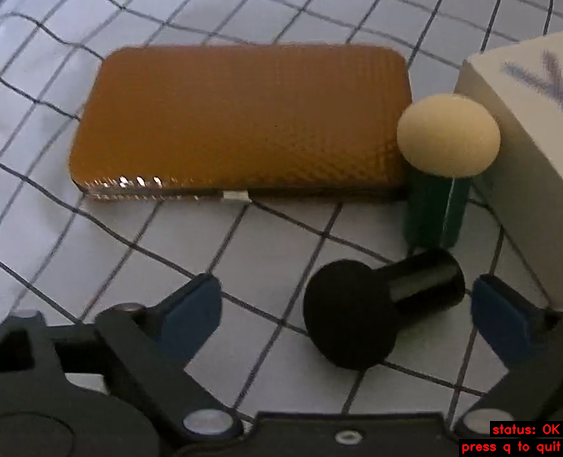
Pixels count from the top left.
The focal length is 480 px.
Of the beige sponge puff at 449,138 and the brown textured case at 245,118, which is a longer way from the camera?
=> brown textured case
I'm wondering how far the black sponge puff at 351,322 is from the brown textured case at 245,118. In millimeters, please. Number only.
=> 94
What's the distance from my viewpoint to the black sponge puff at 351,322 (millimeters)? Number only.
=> 147
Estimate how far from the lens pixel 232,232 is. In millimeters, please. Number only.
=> 190
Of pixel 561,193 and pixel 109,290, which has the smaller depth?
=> pixel 561,193
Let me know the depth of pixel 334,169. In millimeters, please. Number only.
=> 181
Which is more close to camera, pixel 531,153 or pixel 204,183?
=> pixel 531,153
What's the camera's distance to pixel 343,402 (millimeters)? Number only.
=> 155
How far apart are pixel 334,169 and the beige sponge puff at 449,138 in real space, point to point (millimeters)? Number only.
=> 49
